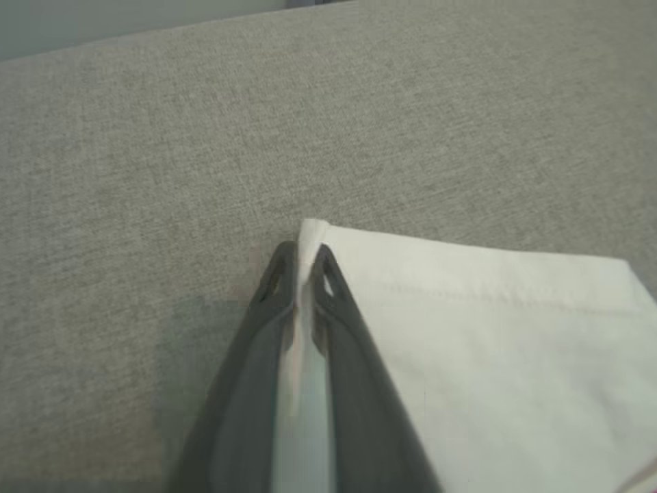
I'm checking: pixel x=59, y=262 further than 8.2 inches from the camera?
No.
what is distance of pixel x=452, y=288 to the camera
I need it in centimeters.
11.4 centimeters.
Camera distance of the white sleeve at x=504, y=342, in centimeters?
11.2 centimeters.
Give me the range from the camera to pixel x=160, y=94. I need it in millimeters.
114 millimeters.
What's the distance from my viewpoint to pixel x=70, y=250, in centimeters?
8.9 centimeters.
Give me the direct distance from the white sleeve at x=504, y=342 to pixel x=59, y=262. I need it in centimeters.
13.8 centimeters.
